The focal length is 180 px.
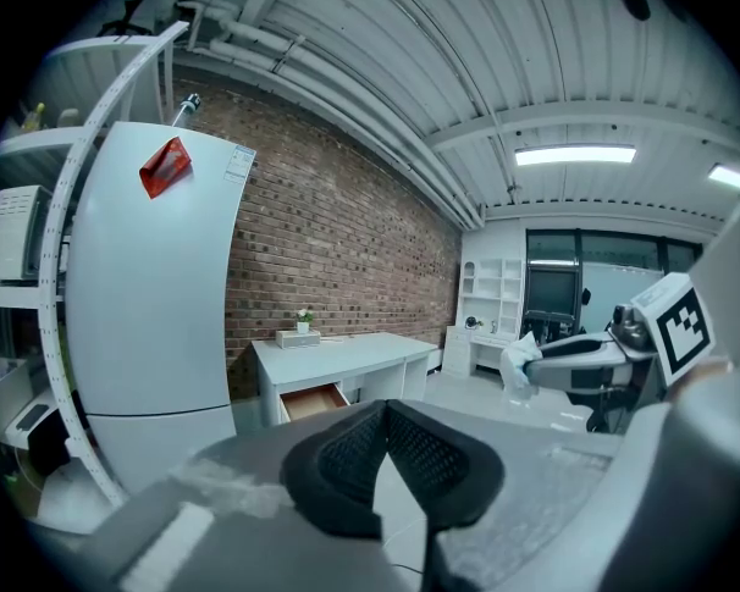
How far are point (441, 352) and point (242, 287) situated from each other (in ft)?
9.08

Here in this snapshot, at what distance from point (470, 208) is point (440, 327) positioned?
6.099ft

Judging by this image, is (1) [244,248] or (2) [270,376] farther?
(1) [244,248]

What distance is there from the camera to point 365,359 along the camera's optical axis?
973 mm

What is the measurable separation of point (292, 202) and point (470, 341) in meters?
2.63

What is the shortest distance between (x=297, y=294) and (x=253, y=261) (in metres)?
0.36

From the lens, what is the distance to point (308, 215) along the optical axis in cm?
125.0

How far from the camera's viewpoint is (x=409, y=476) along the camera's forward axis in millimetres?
71

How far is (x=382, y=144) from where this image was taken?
1446mm

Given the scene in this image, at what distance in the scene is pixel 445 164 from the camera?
2004 mm

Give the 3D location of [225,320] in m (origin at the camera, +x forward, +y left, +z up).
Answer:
(0.933, 0.851, -0.131)

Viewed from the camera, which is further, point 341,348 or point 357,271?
point 357,271

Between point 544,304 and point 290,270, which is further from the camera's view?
point 544,304

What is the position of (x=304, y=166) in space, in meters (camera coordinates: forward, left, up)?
(1.182, 0.486, 0.951)

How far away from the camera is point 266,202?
1048 mm

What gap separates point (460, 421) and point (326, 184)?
5.253 ft

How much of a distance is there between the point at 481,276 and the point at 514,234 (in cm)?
96.1

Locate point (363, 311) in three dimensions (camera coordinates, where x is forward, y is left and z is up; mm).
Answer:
(1661, 61, -144)

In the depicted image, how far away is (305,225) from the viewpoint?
4.090 feet

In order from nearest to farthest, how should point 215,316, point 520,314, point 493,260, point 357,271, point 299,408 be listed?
point 215,316 → point 299,408 → point 357,271 → point 520,314 → point 493,260

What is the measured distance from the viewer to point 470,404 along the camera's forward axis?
5.564 ft

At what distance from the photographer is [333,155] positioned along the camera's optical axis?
4.351 feet

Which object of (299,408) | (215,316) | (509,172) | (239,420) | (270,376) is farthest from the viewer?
(509,172)
